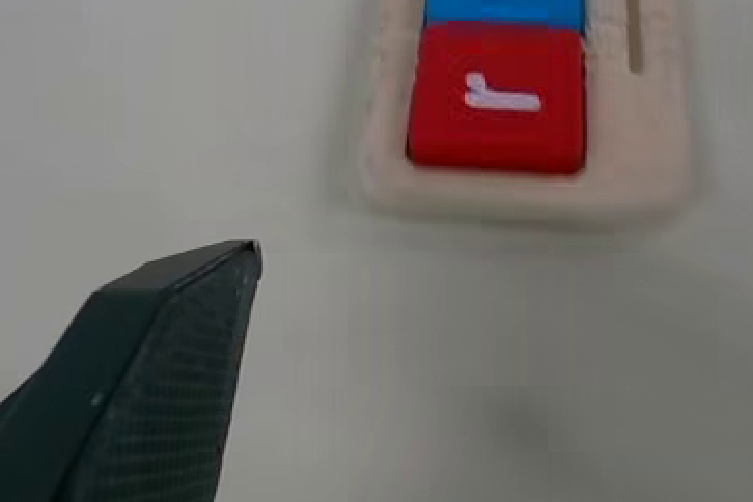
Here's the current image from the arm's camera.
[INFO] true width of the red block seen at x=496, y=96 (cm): 3
